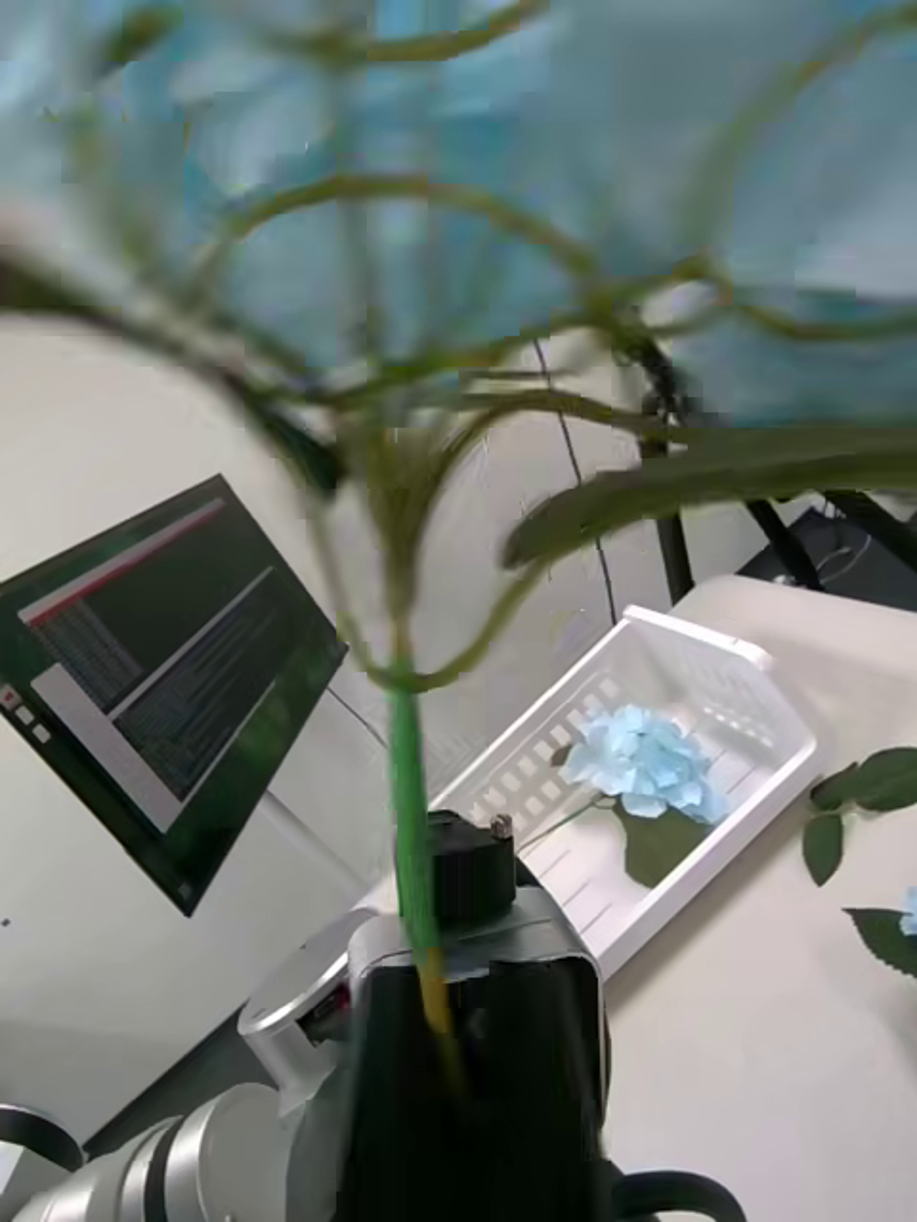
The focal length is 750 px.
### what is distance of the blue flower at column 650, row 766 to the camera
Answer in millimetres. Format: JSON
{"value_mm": 645}

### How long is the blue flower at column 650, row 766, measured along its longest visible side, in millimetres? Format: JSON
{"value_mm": 138}

